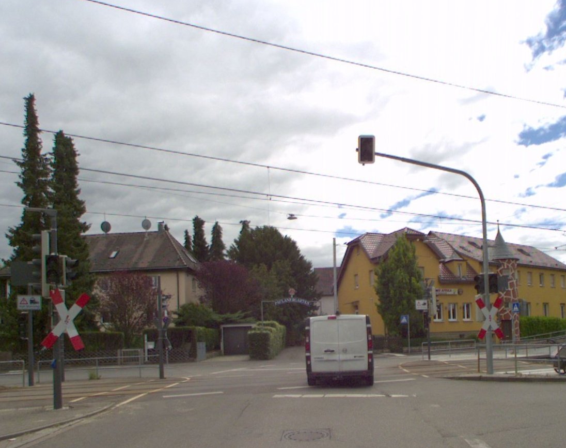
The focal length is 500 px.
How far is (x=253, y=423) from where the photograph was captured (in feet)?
25.7

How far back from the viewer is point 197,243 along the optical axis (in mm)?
71391

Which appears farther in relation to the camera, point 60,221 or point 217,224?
point 217,224

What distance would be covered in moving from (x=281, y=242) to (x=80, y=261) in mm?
25619

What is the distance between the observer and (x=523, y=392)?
35.1 feet

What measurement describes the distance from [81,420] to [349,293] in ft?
130

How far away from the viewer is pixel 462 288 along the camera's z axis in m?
43.6

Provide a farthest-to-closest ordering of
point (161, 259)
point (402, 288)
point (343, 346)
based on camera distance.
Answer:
point (161, 259), point (402, 288), point (343, 346)

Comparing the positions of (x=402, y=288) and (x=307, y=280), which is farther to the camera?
(x=307, y=280)

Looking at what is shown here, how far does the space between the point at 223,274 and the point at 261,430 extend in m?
36.0

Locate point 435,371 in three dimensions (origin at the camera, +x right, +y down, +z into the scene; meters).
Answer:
(5.68, 5.32, 17.59)

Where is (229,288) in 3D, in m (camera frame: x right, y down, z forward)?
(-4.41, 5.41, 42.10)

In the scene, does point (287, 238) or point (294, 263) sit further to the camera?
point (287, 238)

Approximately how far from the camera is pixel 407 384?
1308 centimetres

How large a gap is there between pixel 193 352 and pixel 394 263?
56.8 ft

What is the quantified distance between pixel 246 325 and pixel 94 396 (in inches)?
1059

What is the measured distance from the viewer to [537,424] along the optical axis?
7.06m

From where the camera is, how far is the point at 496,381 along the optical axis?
1337cm

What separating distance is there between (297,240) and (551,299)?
96.2 feet

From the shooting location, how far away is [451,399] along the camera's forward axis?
996 centimetres

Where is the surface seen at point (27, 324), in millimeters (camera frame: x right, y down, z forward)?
(-14354, 5637, 28718)

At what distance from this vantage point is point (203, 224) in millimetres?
72201

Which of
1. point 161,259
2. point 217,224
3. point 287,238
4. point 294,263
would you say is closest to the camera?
point 161,259
